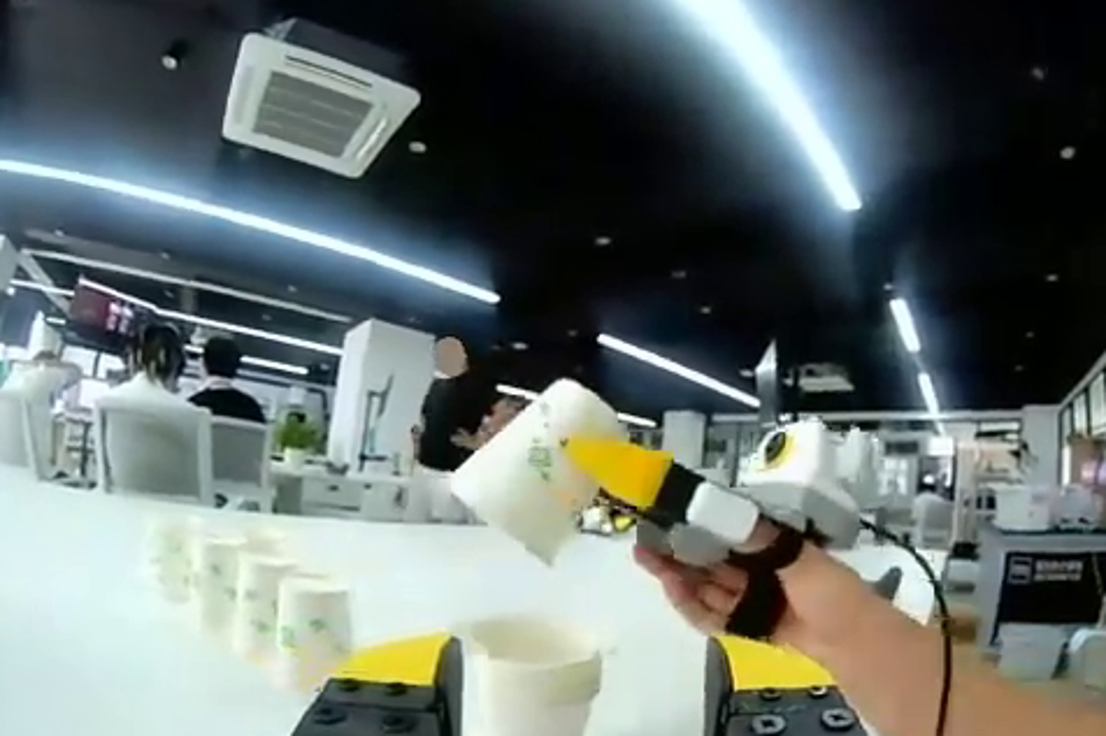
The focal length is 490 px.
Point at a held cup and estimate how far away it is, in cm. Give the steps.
Pixel: (530, 470)
Edge pixels: (498, 529), (585, 389)
Apparent span = √((585 − 498)² + (529 − 389)²) = 165 px
Physical span ≈ 8.3 cm
Depth = focal length × physical span / apparent span = 490 × 8.3 / 165 = 24.6 cm
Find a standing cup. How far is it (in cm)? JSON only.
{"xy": [528, 716], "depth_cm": 17.7}
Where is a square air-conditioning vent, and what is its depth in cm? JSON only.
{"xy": [317, 100], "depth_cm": 166.2}
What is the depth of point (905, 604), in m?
0.65
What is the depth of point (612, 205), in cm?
294.0
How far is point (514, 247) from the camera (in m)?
3.54
